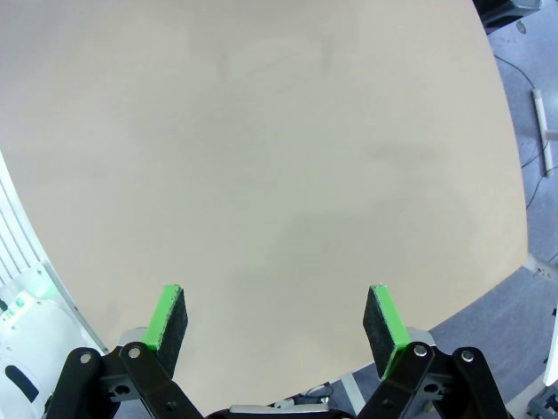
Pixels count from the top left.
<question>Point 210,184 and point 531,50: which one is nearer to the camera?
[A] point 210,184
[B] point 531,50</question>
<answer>[A] point 210,184</answer>
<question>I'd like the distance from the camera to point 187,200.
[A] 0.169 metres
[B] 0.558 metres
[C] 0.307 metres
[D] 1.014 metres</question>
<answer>[C] 0.307 metres</answer>
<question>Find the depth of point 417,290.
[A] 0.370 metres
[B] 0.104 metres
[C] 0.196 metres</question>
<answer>[A] 0.370 metres</answer>
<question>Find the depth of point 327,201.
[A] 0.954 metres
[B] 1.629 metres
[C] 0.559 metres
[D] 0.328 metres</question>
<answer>[D] 0.328 metres</answer>
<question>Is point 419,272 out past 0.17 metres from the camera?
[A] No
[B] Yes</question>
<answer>[B] Yes</answer>
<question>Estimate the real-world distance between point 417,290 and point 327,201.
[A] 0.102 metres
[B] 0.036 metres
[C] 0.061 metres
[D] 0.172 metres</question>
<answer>[D] 0.172 metres</answer>
